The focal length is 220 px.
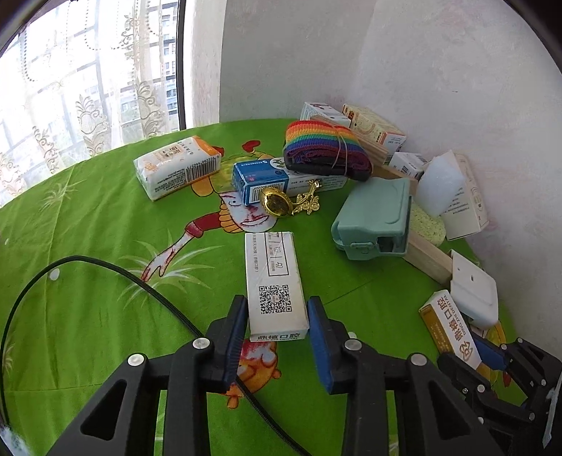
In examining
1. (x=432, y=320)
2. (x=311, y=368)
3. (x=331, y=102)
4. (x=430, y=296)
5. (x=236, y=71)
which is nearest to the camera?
(x=311, y=368)

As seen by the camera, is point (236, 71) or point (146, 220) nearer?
point (146, 220)

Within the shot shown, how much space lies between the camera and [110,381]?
0.04 metres

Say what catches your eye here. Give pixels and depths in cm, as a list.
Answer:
- QR-coded box (274, 284): 11.3 cm

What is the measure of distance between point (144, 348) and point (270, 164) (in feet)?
0.57

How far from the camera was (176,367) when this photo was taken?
5.6cm

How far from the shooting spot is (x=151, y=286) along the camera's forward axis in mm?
127

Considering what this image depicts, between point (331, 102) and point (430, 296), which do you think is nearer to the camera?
point (430, 296)

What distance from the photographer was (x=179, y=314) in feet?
0.39

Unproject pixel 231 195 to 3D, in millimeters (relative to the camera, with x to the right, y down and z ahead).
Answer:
(-44, -29, 193)

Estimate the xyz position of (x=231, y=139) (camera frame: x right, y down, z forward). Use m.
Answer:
(-0.061, -0.112, 0.261)

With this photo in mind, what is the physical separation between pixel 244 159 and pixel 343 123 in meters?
0.15

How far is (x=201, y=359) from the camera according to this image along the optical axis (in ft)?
0.21

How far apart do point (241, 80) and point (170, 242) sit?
0.24 m

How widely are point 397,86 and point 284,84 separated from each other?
17.2cm

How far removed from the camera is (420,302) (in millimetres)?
153

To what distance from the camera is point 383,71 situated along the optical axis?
0.862 feet

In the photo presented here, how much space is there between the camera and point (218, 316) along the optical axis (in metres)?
0.12
